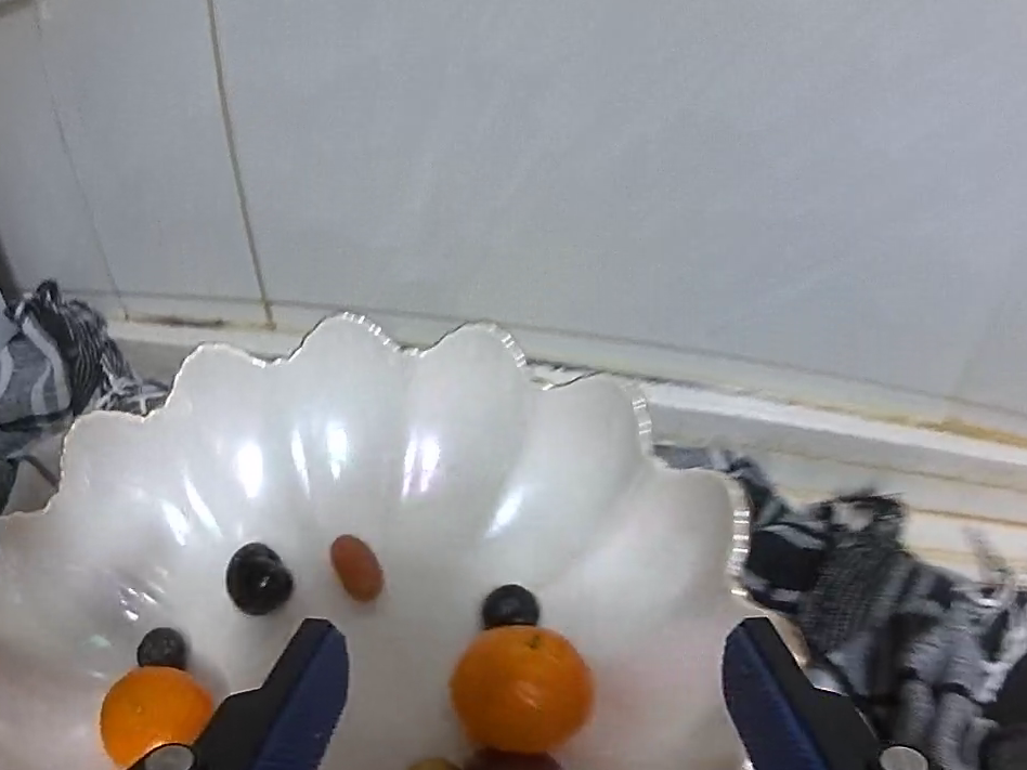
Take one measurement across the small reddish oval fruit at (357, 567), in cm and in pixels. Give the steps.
Actual span ≈ 3.0 cm
Opposite edges: (338, 536), (376, 599)
Span in pixels = √((376 − 338)² + (599 − 536)²) = 74 px
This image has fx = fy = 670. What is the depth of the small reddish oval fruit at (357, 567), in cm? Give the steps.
Distance = focal length × actual span ÷ span in pixels = 670 × 3.0 ÷ 74 = 27.2 cm
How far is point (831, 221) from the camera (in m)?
0.233
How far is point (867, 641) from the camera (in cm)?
23.3
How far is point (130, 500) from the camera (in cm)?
24.1
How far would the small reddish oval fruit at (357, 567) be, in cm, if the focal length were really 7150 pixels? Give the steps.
Distance = focal length × actual span ÷ span in pixels = 7150 × 3.0 ÷ 74 = 289.9 cm
